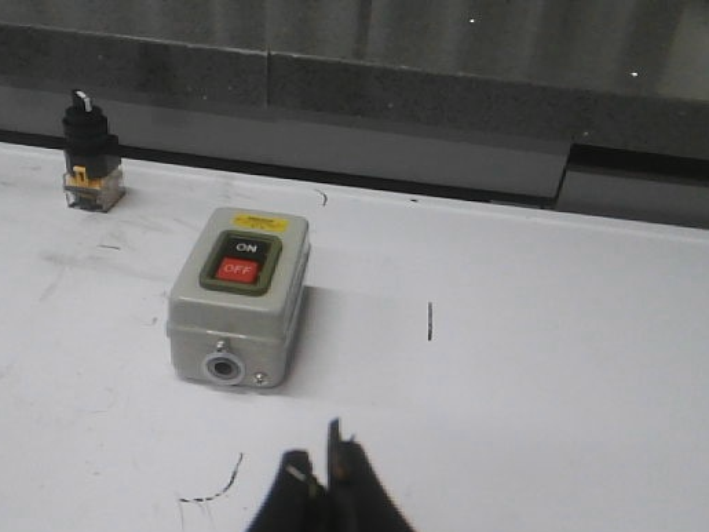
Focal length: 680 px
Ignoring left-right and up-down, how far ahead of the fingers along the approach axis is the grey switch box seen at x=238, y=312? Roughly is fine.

19 centimetres

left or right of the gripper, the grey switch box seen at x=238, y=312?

Left

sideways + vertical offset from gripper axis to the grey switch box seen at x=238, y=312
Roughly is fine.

4 centimetres to the left and 4 centimetres down

